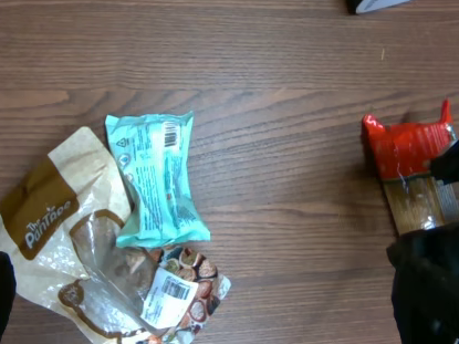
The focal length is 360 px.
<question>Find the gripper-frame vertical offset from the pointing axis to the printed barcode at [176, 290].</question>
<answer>17.6 centimetres down in the tool frame.</answer>
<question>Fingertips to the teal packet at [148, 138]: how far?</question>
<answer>24.9 centimetres in a straight line.</answer>
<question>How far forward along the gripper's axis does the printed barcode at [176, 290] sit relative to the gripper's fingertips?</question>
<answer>Still 15.2 centimetres.</answer>
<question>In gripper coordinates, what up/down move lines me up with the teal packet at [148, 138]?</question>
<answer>Move 7.0 centimetres down.</answer>
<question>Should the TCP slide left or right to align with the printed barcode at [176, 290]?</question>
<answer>Left!</answer>
